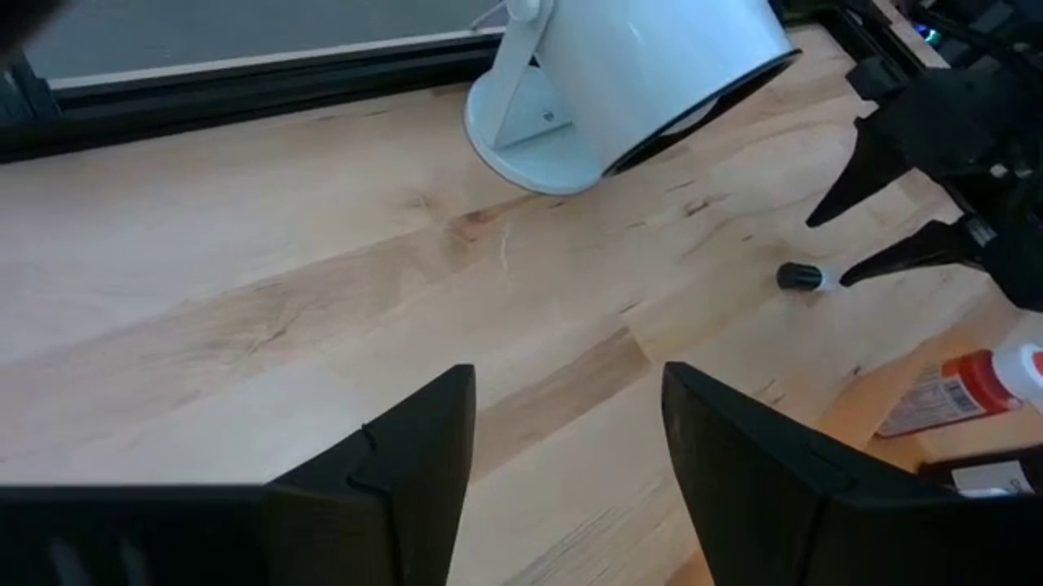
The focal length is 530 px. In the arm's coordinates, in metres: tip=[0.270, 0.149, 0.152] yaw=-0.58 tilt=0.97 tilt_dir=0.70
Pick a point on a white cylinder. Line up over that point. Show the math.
White cylinder: at (642, 57)
Spot straight below the gripper: (417, 516)
Gap right in the picture ≈ 0.050 m
Gap up in the picture ≈ 0.166 m
Picture right, in the arm's axes = (cos(yaw), sin(yaw)) = (cos(-0.58), sin(-0.58)) = (0.836, -0.548)
Picture up, in the arm's axes = (-sin(yaw), cos(yaw)) = (0.548, 0.836)
Move = gap right × picture right + gap up × picture up = 0.050 × (0.836, -0.548) + 0.166 × (0.548, 0.836) = (0.133, 0.111) m
New position = tip + move = (0.270, 0.149) + (0.133, 0.111) = (0.403, 0.260) m
Distance to move = √(0.133² + 0.111²) = 0.173 m
Already lined up (within 0.02 m)? 0.173 ≥ 0.02, so no
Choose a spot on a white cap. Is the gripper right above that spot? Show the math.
White cap: at (1016, 373)
Spot straight below the gripper: (417, 516)
Gap right in the picture ≈ 0.282 m
Gap up in the picture ≈ 0.069 m
Picture right, in the arm's axes = (cos(yaw), sin(yaw)) = (cos(-0.58), sin(-0.58)) = (0.836, -0.548)
Picture up, in the arm's axes = (-sin(yaw), cos(yaw)) = (0.548, 0.836)
Move = gap right × picture right + gap up × picture up = 0.282 × (0.836, -0.548) + 0.069 × (0.548, 0.836) = (0.274, -0.097) m
New position = tip + move = (0.270, 0.149) + (0.274, -0.097) = (0.544, 0.052) m
Distance to move = √(0.274² + (-0.097)²) = 0.291 m
Lined up (within 0.02 m)? 0.291 ≥ 0.02, so no
